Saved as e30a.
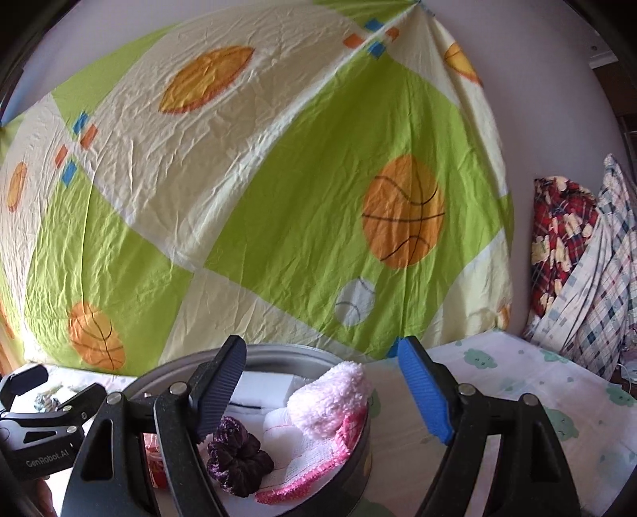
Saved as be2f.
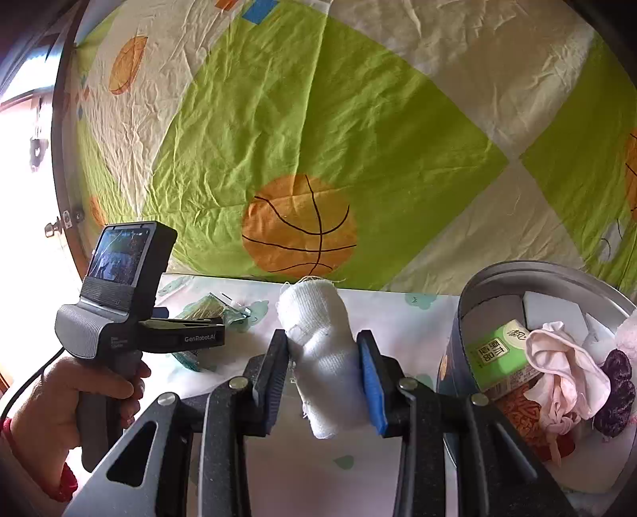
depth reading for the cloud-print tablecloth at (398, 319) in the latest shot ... 257 mm
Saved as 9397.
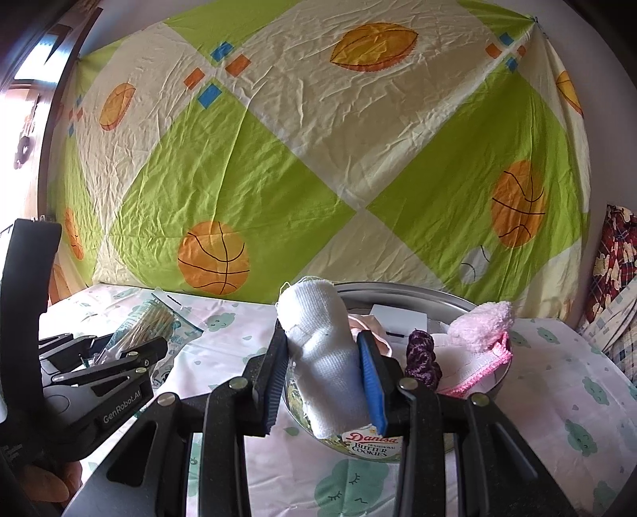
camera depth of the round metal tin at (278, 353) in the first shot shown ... 315 mm
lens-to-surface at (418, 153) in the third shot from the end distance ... 316 mm
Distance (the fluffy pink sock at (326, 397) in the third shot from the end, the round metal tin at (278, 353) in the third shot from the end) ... 172 mm
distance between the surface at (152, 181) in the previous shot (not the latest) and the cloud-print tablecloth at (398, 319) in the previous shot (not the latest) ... 409 mm
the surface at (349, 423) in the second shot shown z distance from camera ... 88 mm
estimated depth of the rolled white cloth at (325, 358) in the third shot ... 106 mm
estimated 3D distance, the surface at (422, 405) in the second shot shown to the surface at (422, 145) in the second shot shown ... 221 mm
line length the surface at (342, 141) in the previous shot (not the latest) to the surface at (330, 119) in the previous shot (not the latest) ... 25 mm
